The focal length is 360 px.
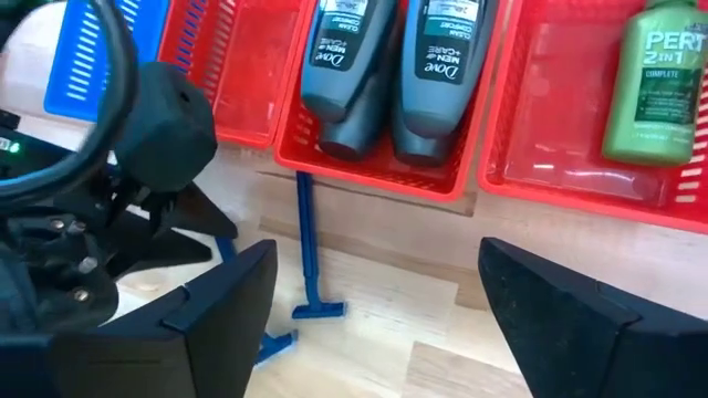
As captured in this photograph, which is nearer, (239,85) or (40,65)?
(239,85)

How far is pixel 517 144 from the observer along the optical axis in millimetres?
228

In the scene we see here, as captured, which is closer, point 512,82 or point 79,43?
point 512,82

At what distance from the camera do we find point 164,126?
15.2 centimetres

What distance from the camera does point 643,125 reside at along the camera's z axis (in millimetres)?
192

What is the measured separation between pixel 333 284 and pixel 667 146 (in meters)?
0.215

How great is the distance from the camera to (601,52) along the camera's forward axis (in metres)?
0.218

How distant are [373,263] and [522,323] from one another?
0.172 metres

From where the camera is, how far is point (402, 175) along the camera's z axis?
0.245 metres

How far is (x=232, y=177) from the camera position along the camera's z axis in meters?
0.298

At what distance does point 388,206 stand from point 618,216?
13.2 cm

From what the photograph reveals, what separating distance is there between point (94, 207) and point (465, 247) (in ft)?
0.697

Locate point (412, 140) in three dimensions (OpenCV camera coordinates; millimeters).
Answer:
(34, -33, 205)

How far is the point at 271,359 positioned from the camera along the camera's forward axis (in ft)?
0.899

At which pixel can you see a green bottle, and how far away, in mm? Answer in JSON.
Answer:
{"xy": [656, 77], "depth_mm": 192}

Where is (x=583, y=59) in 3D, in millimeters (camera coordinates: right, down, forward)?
(142, -86, 220)

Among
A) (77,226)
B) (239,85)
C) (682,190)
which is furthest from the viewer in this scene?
(239,85)

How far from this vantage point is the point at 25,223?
0.158m
